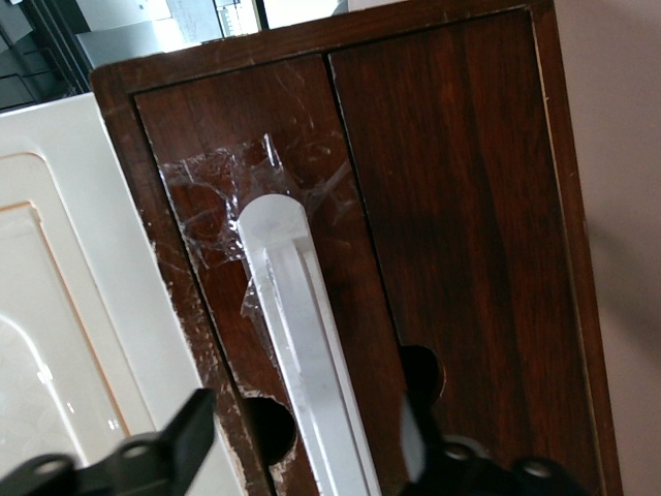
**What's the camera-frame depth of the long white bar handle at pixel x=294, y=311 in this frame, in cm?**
17.3 cm

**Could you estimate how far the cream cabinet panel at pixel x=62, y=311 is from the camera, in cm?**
17.5 cm

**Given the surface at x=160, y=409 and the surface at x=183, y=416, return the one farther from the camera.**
The surface at x=160, y=409

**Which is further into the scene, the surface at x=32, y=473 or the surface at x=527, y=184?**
The surface at x=527, y=184

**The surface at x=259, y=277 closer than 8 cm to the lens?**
No

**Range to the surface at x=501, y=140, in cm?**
20.1 cm

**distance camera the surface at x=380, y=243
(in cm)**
19.5 cm

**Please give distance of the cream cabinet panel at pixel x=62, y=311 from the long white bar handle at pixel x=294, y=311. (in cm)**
10.3 cm

